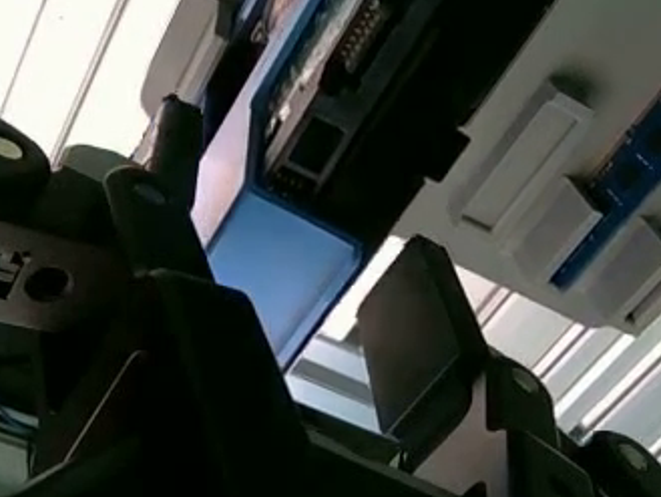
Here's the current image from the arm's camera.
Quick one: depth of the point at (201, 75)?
24.1 cm
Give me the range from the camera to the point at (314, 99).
11.7 cm
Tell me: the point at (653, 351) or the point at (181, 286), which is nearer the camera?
the point at (181, 286)
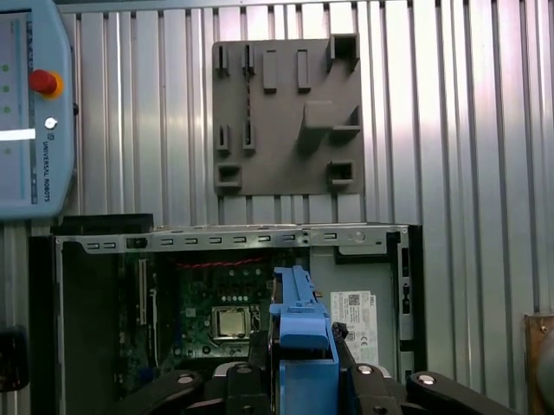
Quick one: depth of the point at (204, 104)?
48.1 cm
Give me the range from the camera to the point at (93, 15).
48.7 cm
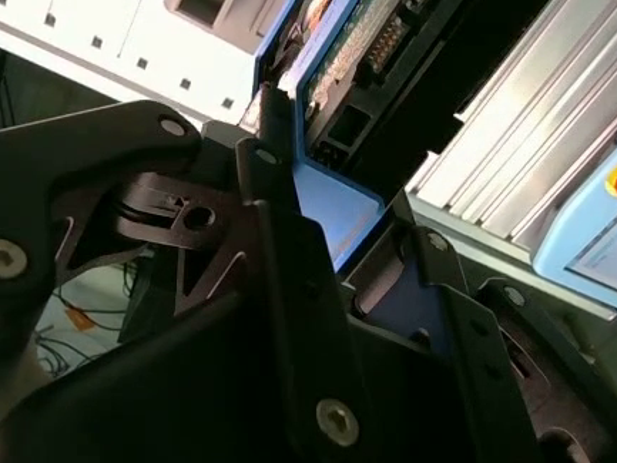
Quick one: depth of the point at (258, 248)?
9.2 cm
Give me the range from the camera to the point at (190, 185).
10.8 cm
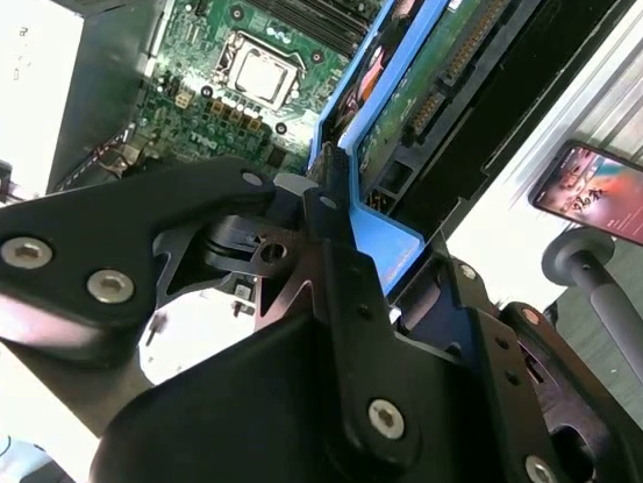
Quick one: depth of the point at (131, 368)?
7.3 cm
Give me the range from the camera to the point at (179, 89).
41.9 cm
